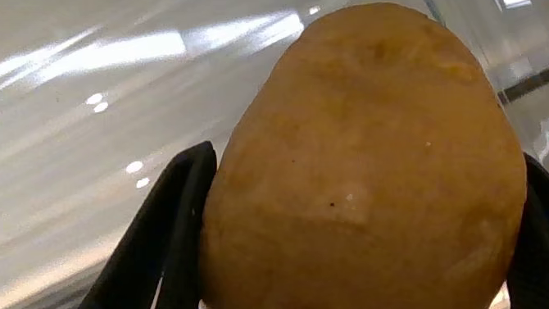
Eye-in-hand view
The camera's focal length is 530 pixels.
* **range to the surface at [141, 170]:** 0.18 metres
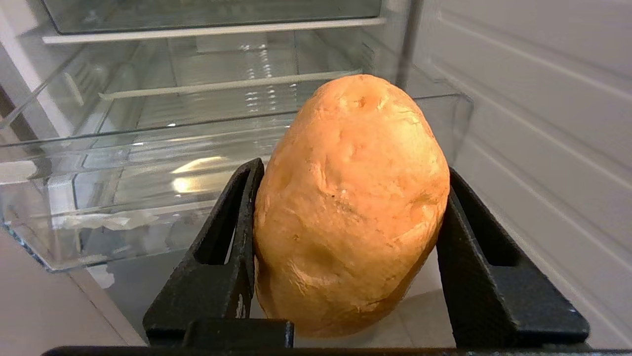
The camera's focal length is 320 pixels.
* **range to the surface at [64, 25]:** 0.41 metres
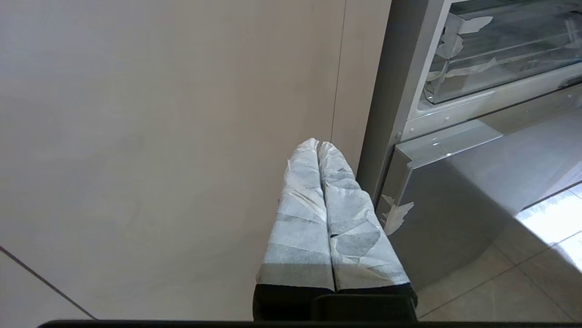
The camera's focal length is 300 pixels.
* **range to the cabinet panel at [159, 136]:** 0.33 metres
